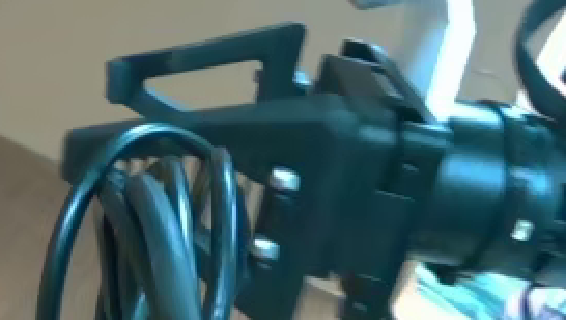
The camera is separated from point column 61, row 65 by 32.8 inches.
Relative to the camera, point column 7, row 277 sits at a depth of 25.5 inches.
Looking through the camera, point column 504, row 140 is about 8.5 inches away.
